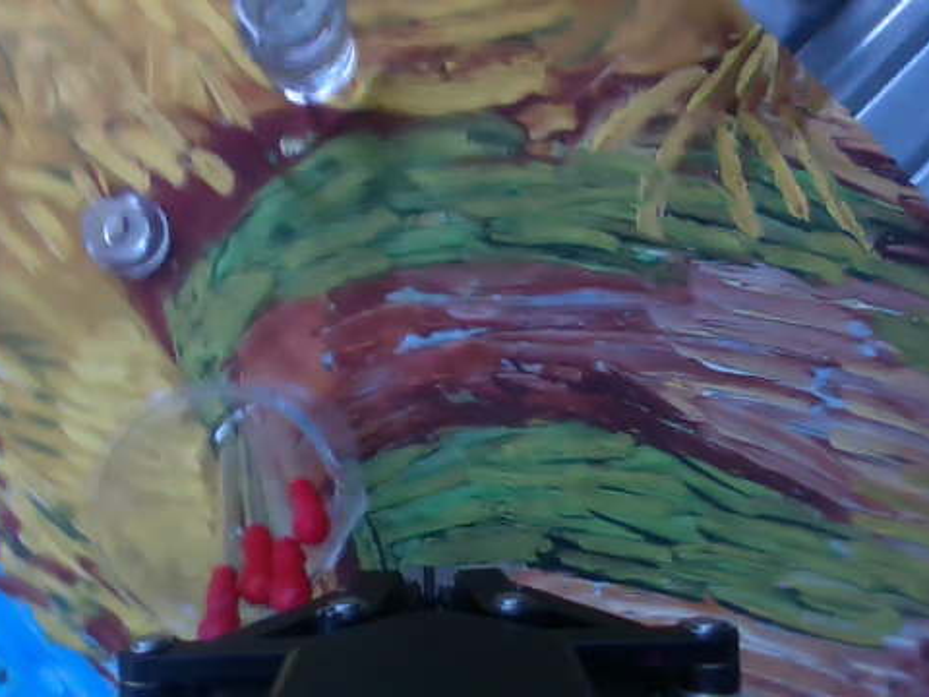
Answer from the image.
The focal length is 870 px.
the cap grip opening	1.5 inches.
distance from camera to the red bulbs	11.6 inches.
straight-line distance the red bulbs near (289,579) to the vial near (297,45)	7.9 inches.
